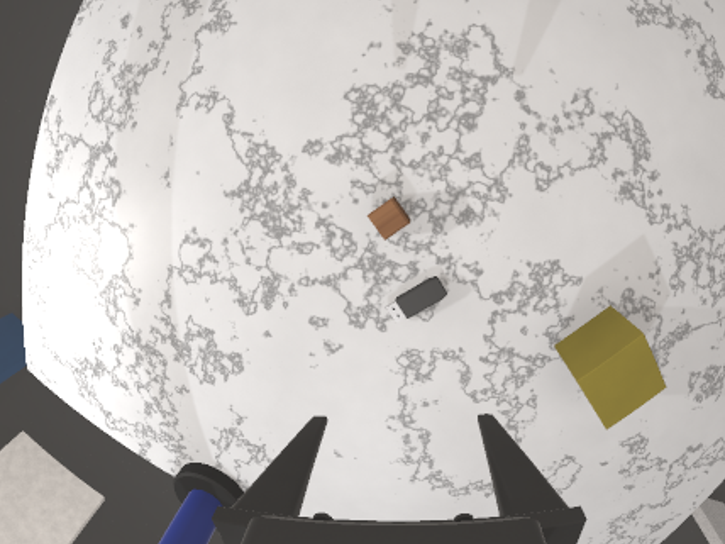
From where this photo was taken, how far away is the cube at (388, 217)? Roughly is fine. Write numbers in words. -> ten inches
Is the distance from the camera to the spot at (361, 448) greater than the distance to the spot at (9, 258)? Answer yes or no. -> no
Compute the depth of the spot at (146, 509) in camera coordinates. Roughly is fine. Write numbers in words. -> sixty-two inches
Report the point-to-point distance between the spot at (293, 46) and the plug at (417, 299). Roughly is fine. Write numbers in words. -> eight inches
ok so the spot at (126, 482) and the plug at (417, 299), which one is further away from the camera in this shot -> the spot at (126, 482)
Measured from the camera, is the spot at (11, 395) farther than the spot at (498, 221)? Answer yes or no. -> yes
Estimate the camera's range to the spot at (293, 46). Roughly is fine. Write numbers in words. -> ten inches
distance the cube at (388, 217) and the spot at (11, 395)
Roughly is fine. Write numbers in words. -> one hundred five inches
